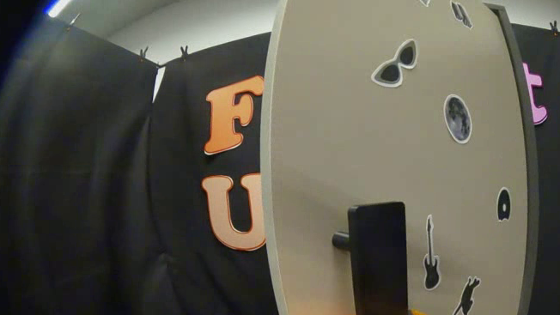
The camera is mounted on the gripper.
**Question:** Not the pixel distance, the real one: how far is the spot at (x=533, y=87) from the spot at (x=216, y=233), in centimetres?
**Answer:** About 127.4 cm.

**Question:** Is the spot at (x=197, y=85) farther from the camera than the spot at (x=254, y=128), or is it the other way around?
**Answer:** The spot at (x=197, y=85).

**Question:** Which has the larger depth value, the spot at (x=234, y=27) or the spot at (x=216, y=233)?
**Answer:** The spot at (x=234, y=27).

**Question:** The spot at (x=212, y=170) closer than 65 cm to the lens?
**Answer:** No.

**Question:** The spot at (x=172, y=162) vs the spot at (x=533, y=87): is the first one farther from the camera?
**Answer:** Yes.

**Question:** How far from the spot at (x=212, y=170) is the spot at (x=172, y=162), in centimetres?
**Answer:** About 21.6 cm.

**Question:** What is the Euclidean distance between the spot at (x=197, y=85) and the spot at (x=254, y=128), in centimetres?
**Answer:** About 40.5 cm.

